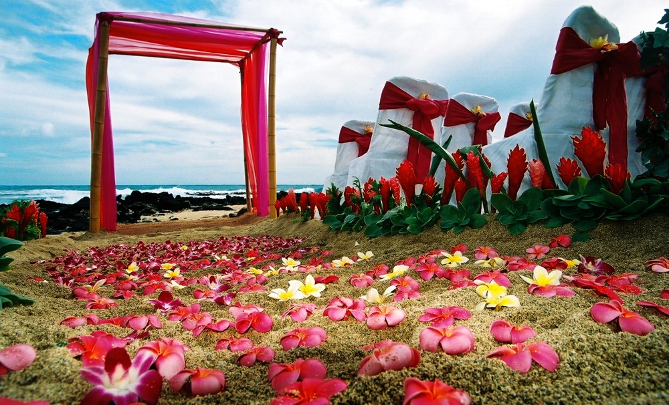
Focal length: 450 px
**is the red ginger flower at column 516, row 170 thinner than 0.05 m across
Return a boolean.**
false

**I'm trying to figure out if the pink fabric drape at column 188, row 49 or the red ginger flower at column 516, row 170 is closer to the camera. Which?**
the red ginger flower

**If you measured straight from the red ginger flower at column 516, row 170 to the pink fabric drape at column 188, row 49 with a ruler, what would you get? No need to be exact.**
around 3.8 m

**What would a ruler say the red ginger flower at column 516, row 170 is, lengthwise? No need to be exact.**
around 0.2 m

